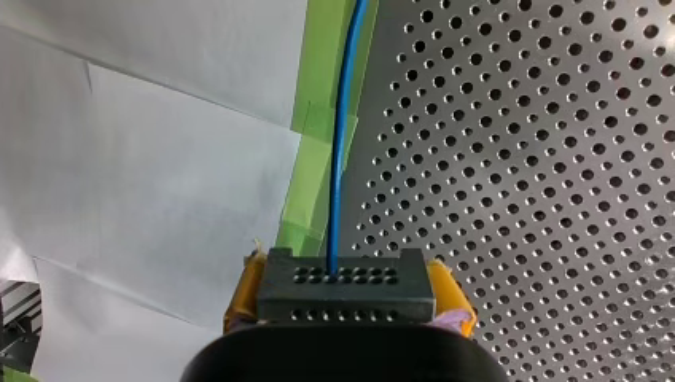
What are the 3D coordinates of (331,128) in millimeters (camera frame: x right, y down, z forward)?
(-6, -60, 376)

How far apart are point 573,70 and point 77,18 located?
0.390 m

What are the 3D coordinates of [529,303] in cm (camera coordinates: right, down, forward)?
(15.8, 8.2, 40.0)

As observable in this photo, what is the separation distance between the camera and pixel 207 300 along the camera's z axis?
482mm

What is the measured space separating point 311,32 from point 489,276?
240 millimetres

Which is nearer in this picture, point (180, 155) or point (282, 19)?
point (282, 19)

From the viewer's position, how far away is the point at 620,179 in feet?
1.134

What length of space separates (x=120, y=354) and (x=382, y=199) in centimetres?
37.0

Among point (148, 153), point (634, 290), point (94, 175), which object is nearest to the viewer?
point (634, 290)

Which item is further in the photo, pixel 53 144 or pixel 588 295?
pixel 53 144

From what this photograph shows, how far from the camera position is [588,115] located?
1.095 feet

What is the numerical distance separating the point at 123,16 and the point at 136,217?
185 mm

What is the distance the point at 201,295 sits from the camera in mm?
483

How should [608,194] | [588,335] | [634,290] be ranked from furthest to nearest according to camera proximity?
[588,335] > [634,290] > [608,194]

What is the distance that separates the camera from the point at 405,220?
0.394 m

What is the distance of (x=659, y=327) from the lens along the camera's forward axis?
1.258ft

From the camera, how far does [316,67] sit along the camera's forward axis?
36.1cm

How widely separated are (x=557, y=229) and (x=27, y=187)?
0.504 metres

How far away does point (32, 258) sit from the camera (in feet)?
1.785

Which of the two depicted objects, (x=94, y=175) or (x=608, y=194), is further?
(x=94, y=175)

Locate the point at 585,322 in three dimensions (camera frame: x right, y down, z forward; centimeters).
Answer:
(20.2, 9.7, 39.6)

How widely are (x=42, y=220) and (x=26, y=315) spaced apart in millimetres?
176

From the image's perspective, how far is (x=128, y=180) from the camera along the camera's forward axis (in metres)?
0.453
